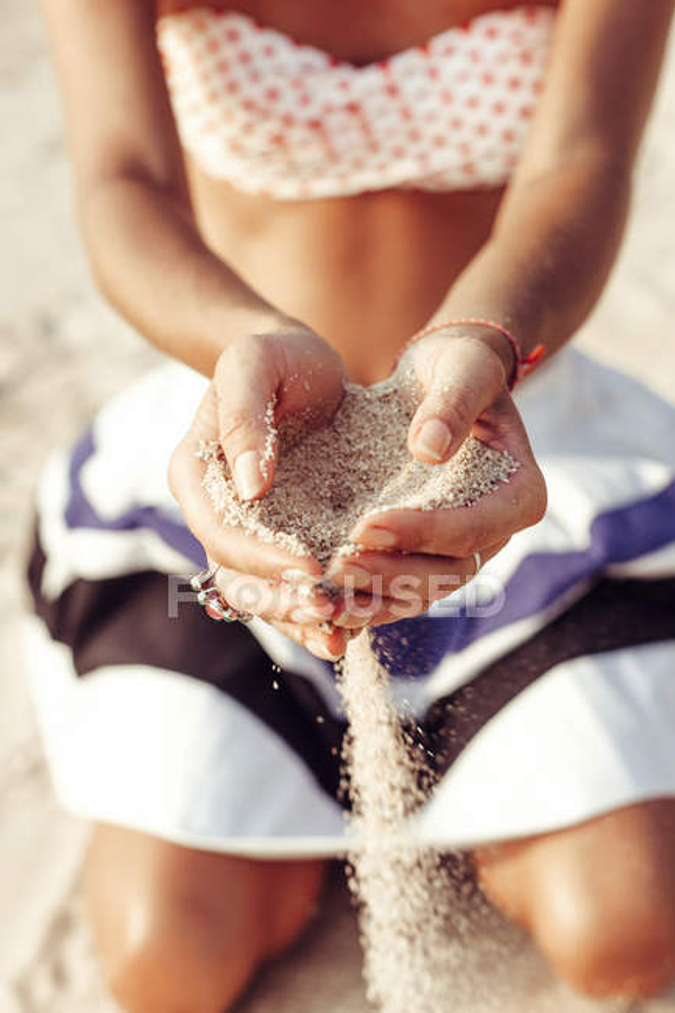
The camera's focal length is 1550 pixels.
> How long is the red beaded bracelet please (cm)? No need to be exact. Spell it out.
Six centimetres
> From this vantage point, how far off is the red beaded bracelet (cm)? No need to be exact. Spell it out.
Seventy-four centimetres
